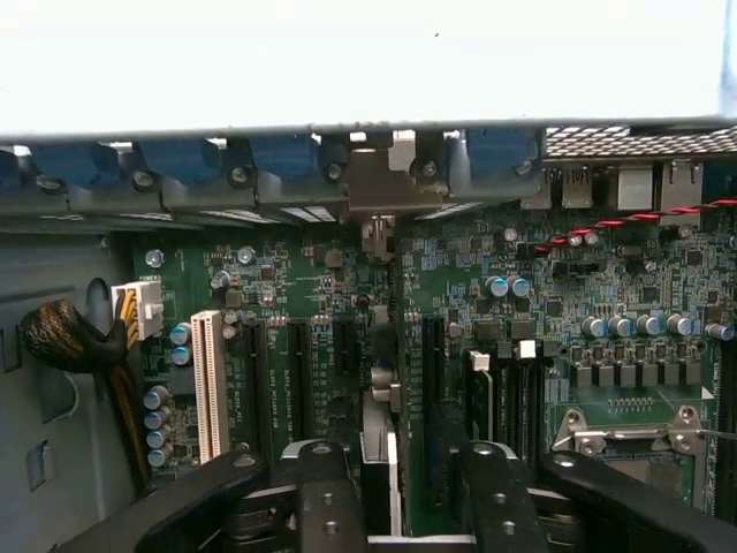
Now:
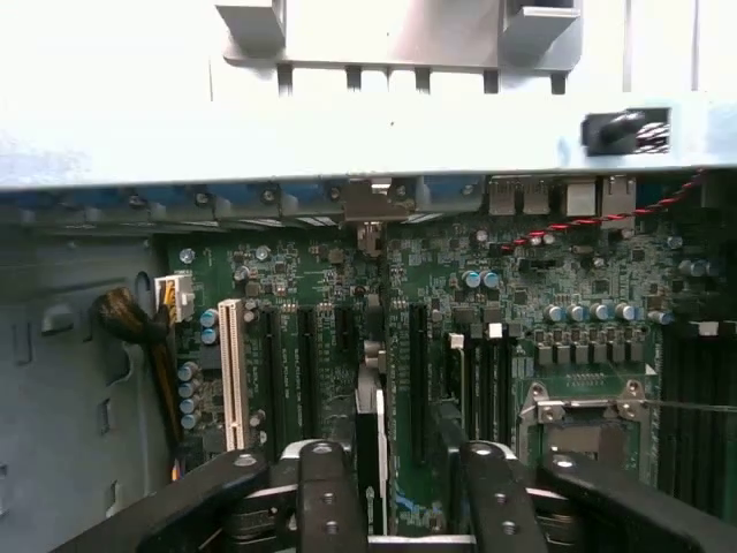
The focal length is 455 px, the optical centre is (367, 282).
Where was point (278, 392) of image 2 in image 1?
[264, 421]
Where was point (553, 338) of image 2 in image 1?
[592, 356]
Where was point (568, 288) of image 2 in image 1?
[610, 297]
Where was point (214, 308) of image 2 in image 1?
[187, 321]
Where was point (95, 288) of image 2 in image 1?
[30, 300]
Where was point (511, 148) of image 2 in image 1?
[641, 79]
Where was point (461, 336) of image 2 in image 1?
[486, 357]
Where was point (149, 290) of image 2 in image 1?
[107, 300]
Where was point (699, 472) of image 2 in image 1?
out of view
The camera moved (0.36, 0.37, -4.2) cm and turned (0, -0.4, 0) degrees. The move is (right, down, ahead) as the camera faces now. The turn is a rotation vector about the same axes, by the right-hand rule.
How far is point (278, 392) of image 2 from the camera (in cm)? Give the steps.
Match in image 1: (264, 421)
Lens distortion: small
Without the rotation = (264, 421) rotated by (0, 0.4, 0) degrees = (267, 421)
Disparity in y = 421 - 392 = 29 px
Pixels from centre = 421 - 282 = 139 px
Depth = (focal length × move down - pixels from centre × move ahead) / disparity = (455 × 0.37 - 139 × (-4.2)) / 29 = (168.35 - (-583.8)) / 29 = 752.15 / 29 = 25.9 cm
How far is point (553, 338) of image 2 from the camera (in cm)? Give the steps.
Match in image 1: (592, 356)
Lens distortion: small
Without the rotation = (592, 356) rotated by (0, 0.4, 0) degrees = (596, 356)
Disparity in x = 596 - 553 = 43 px
Pixels from centre = 596 - 367 = 229 px
Depth = (focal length × move right - pixels from centre × move ahead) / disparity = (455 × 0.36 - 229 × (-4.2)) / 43 = (163.8 - (-961.8)) / 43 = 1125.6 / 43 = 26.2 cm
